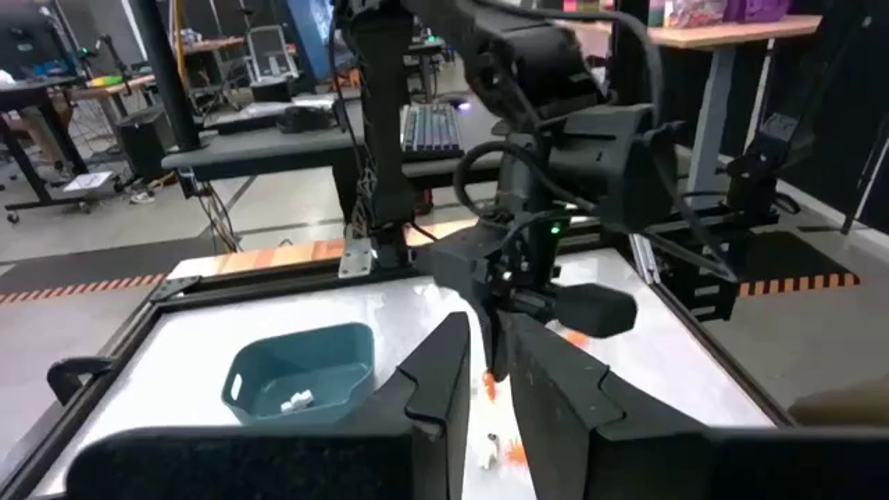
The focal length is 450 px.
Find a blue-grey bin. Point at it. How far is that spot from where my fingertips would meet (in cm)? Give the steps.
Where the fingertips would meet: at (490, 333), depth ≈ 11.0 cm
Blue-grey bin: at (316, 360), depth ≈ 53.0 cm
Ahead = object depth − fingertip depth = 53.0 − 11.0 = 42.0 cm
Right of the fingertips ≈ -16.6 cm
Down from the fingertips ≈ 10.6 cm
Total distance = √(ahead² + right² + down²) = √(42.0² + (-16.6)² + 10.6²) = 46.4 cm
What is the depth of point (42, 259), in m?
2.911
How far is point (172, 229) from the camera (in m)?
3.105
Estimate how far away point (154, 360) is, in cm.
59.0
